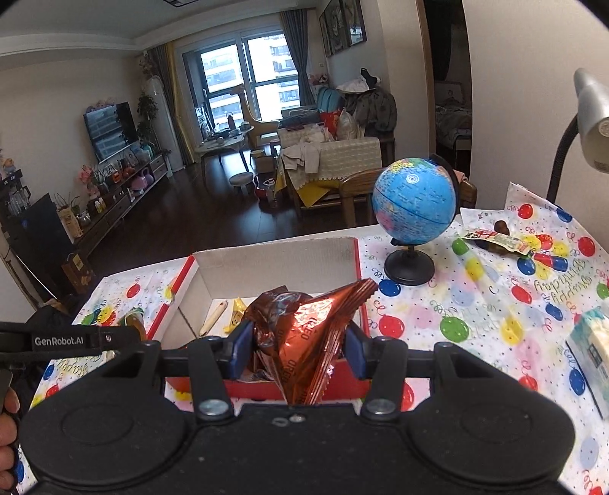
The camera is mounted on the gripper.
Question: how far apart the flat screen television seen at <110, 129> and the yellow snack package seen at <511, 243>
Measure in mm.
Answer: 4288mm.

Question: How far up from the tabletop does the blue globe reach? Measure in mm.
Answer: 202mm.

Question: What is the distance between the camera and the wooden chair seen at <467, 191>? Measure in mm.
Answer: 740mm.

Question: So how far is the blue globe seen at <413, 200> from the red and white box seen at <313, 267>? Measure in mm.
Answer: 195mm.

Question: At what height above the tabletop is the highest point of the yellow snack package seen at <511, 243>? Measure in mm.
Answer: 35mm.

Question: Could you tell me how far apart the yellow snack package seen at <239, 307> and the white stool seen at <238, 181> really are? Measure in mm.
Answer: 2702mm.

